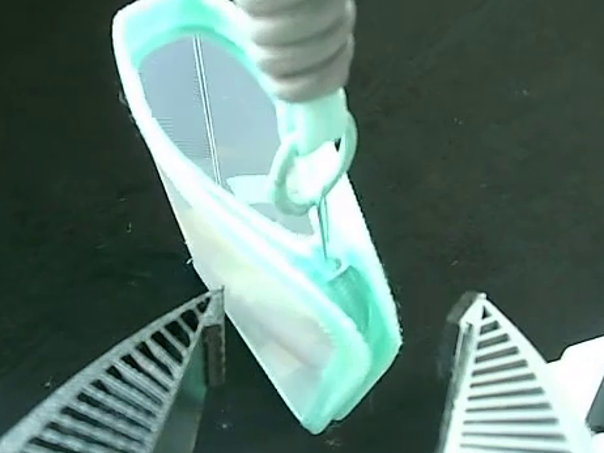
> What's the distance from my viewpoint to pixel (412, 9)? Use cm.
46.1 cm
> Please verify whether the lens is less than 60 cm from pixel (370, 430). True or false?
true
> How much more distant than pixel (239, 444) is pixel (459, 201)? Use cm.
6.1 cm
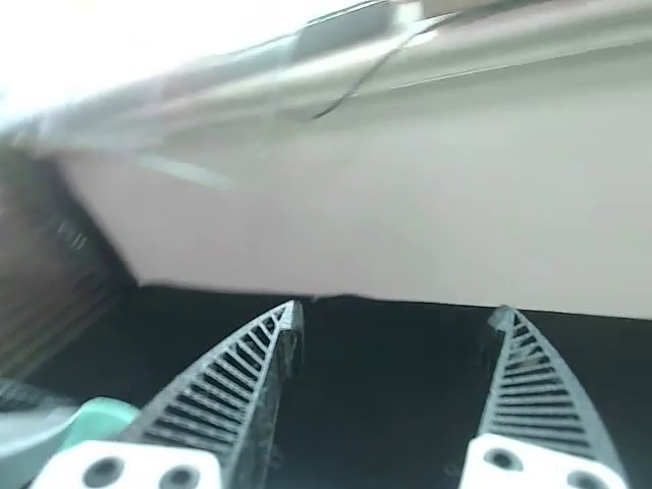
> What's the distance from my viewpoint to pixel (202, 237)? Use cm.
57.3 cm
> Please verify whether the lens is less than 5 cm from pixel (261, 355). True or false?
false
> How much more distant than pixel (572, 323) is pixel (61, 179)? Use cm.
18.2 cm
